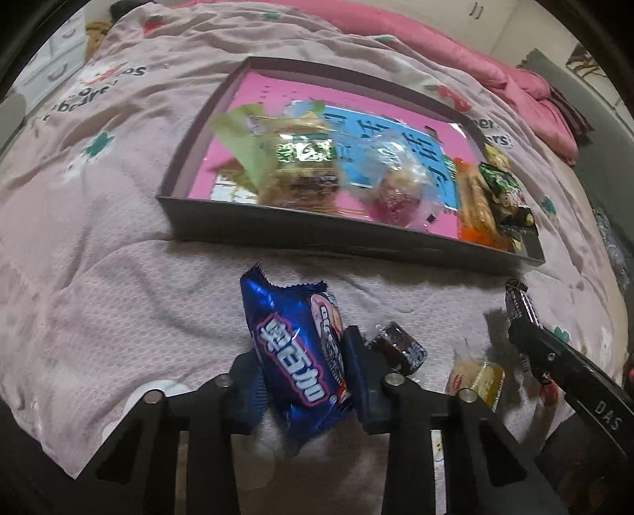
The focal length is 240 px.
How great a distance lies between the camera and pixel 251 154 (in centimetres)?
13.2

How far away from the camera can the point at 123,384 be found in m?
0.087

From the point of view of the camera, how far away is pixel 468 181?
0.177 m

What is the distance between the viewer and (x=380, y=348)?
0.366ft

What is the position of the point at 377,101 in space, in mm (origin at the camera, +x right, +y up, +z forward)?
(78, 204, 234)

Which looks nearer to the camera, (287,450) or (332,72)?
(287,450)

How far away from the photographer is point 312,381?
0.267ft

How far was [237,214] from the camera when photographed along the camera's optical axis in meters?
0.110

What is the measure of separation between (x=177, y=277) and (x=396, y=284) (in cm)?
12.6

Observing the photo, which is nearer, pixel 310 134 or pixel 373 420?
pixel 373 420

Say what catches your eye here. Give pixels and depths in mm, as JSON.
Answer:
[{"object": "blue cookie pack", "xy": [295, 357], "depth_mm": 82}, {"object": "bedspread", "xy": [119, 277], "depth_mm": 103}, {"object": "yellow wrapped snack", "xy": [476, 376], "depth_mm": 109}, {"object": "small chocolate candy", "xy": [400, 349], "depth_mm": 109}, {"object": "tray", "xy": [349, 234], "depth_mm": 123}]

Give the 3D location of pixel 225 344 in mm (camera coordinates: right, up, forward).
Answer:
(-42, -36, 111)

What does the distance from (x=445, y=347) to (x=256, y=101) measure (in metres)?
0.256

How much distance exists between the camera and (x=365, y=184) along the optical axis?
16.7cm

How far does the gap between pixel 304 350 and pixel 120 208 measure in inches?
5.41

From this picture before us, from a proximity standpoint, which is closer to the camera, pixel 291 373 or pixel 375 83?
pixel 291 373

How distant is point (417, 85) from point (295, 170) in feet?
1.114

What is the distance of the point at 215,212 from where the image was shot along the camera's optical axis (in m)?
0.108
